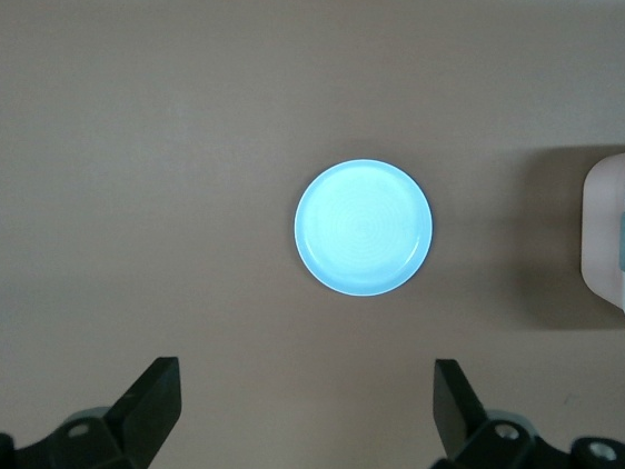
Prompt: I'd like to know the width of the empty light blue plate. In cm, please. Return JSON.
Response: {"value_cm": 18.7}

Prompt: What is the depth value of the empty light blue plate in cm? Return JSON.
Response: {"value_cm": 59.5}

